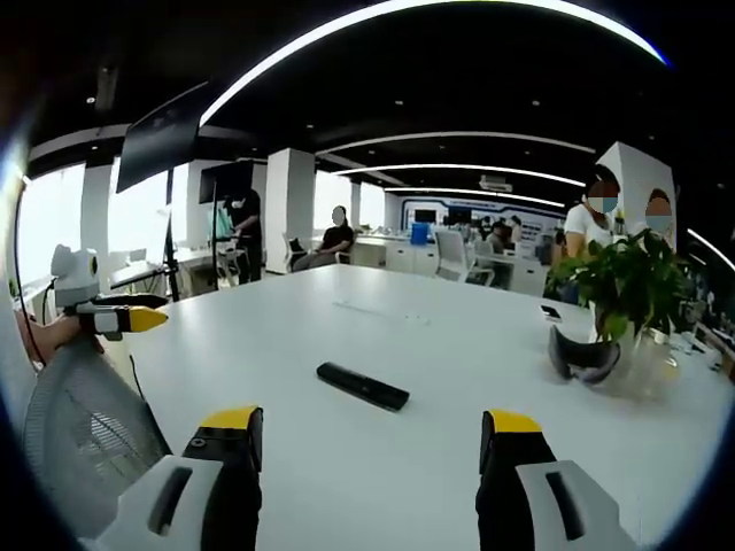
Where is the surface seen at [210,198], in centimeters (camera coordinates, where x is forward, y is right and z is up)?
(159.9, -132.4, 82.3)

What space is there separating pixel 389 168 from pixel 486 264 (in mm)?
3432

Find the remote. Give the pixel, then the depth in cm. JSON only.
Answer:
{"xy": [363, 387], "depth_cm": 33.5}

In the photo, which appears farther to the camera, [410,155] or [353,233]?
[410,155]

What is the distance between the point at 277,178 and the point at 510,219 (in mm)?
4936

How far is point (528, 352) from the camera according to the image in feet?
1.46

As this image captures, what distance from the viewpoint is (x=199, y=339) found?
44.5cm

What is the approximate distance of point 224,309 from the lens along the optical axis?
24.99 inches

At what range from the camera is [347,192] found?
5339 mm

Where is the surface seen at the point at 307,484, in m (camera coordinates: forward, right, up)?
(0.182, -0.061, -0.189)

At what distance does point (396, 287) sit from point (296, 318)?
0.46 metres

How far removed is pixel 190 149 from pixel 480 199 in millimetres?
5648

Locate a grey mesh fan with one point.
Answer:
(86, 436)

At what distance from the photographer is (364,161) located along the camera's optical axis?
4800 millimetres

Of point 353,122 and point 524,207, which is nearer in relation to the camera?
point 353,122

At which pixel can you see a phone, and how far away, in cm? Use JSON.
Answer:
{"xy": [551, 311], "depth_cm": 70.6}

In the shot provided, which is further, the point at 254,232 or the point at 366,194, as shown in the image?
the point at 366,194

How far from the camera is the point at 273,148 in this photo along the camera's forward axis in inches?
139.68

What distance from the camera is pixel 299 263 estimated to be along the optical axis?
3.04 metres

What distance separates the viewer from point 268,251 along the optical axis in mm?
4253
